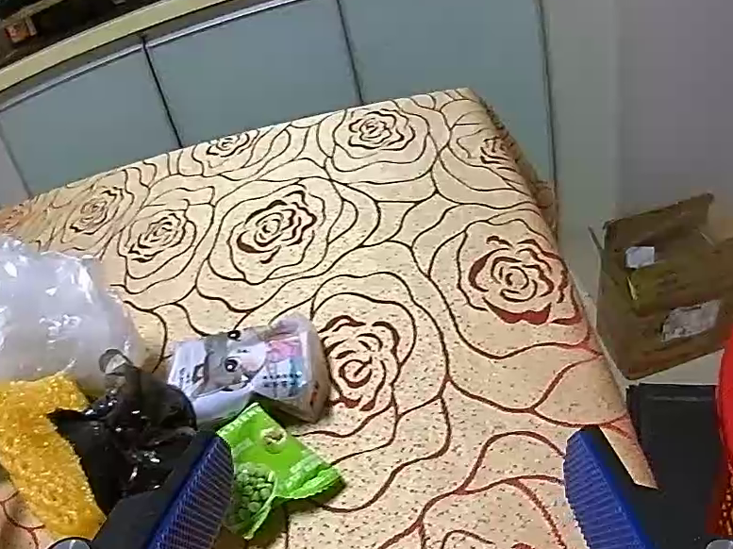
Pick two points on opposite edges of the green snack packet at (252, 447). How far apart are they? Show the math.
Actual size ≈ 3.6 cm
Endpoints: (235, 418), (282, 499)
Size in the image = sqrt((282 - 235)^2 + (499 - 418)^2) = 94 px
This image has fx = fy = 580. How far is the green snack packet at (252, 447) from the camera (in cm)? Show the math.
Distance from the camera = focal length * actual size / size in the image = 580 * 3.6 / 94 = 22.2 cm
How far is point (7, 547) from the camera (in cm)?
21.1
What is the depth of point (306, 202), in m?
0.395
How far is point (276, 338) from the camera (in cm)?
24.6
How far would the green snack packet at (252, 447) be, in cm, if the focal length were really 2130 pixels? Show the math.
Distance from the camera = focal length * actual size / size in the image = 2130 * 3.6 / 94 = 81.6 cm
